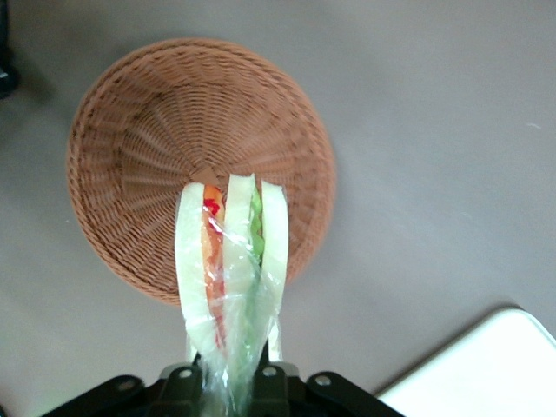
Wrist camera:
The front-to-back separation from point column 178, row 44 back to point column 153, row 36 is 5cm.
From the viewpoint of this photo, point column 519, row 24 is 35cm away.
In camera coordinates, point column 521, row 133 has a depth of 38cm.
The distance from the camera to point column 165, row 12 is 37cm.
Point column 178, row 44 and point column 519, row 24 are 35cm apart.
